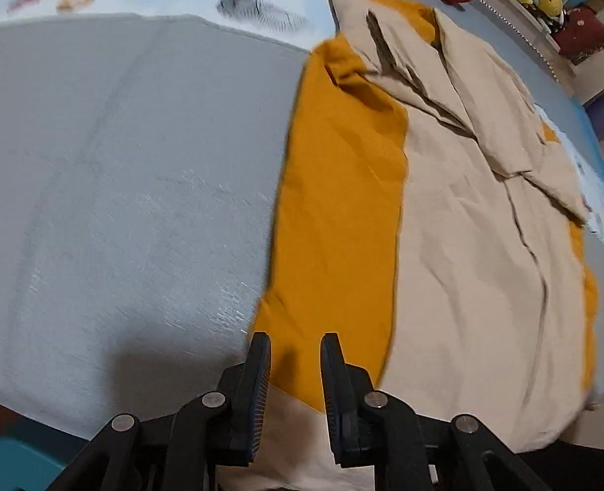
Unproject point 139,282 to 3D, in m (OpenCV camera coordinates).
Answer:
(-0.099, 0.022, 0.165)

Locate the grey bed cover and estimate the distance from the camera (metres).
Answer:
[93, 183], 0.170 metres

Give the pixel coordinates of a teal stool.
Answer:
(24, 470)

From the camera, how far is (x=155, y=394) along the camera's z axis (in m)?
0.15

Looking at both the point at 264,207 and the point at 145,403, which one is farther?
the point at 264,207

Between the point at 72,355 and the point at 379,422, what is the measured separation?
0.571 ft

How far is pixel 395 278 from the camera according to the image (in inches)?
8.47

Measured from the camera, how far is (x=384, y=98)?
0.26m

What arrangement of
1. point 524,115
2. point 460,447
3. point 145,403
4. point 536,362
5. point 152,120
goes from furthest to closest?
point 524,115, point 536,362, point 152,120, point 145,403, point 460,447

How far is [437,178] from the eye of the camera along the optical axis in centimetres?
26.2

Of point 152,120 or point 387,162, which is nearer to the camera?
point 152,120

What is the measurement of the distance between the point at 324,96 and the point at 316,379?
0.23m

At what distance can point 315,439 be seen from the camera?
15.9 centimetres

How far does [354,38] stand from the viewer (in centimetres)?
27.5

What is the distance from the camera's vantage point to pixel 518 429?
22.2 cm

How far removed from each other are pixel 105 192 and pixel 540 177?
55.3 cm

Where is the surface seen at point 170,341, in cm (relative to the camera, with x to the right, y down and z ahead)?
(-7.8, 5.6, 16.2)

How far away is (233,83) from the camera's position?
235 millimetres

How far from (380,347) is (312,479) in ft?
0.34
